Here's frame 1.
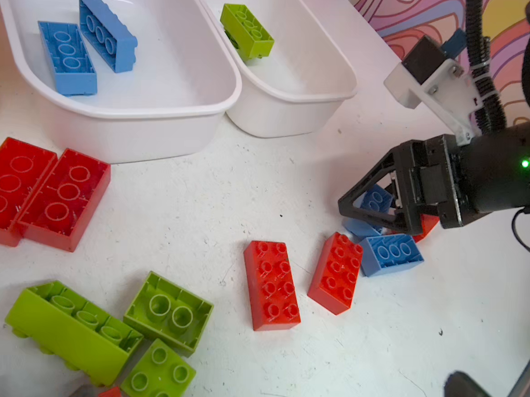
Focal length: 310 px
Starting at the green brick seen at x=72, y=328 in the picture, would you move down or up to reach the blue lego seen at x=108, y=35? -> up
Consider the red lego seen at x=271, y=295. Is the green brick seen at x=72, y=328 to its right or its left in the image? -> left
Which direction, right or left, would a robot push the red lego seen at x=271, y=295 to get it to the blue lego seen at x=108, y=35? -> left
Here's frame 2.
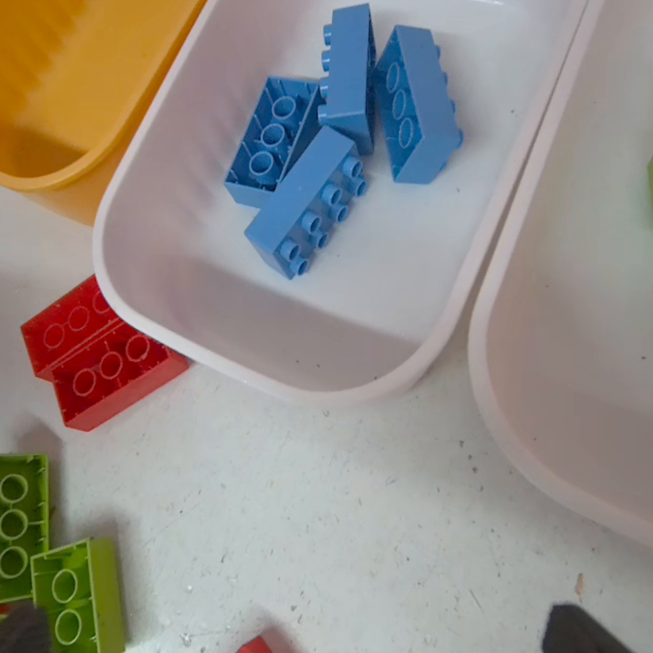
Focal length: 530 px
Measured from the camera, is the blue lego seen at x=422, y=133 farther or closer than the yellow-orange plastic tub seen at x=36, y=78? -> closer
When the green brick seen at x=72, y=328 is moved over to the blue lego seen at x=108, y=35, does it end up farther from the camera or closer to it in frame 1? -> farther
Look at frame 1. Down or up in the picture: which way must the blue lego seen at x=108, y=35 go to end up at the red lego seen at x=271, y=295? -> down
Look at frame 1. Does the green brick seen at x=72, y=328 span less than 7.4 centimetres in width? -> yes
